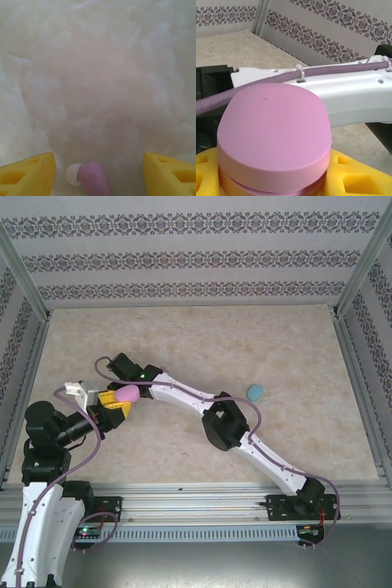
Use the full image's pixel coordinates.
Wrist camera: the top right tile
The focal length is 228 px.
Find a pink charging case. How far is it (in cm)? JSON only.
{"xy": [274, 131], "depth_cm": 7.3}
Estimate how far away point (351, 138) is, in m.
0.567
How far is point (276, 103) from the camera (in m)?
0.086
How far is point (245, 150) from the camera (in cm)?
6.6
